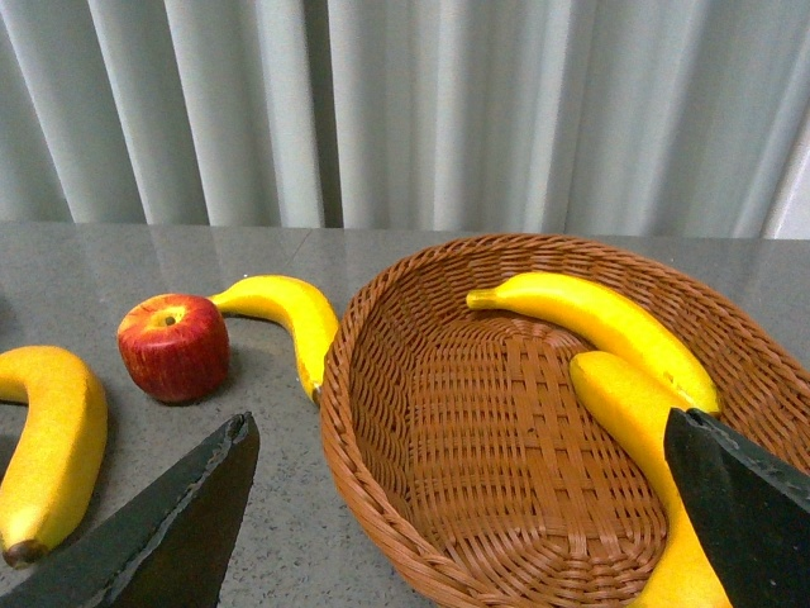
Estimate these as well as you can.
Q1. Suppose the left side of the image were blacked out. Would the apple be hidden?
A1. yes

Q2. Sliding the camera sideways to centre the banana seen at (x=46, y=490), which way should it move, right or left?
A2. left

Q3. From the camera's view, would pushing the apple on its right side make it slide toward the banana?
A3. yes

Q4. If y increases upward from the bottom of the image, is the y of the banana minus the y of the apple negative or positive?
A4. negative

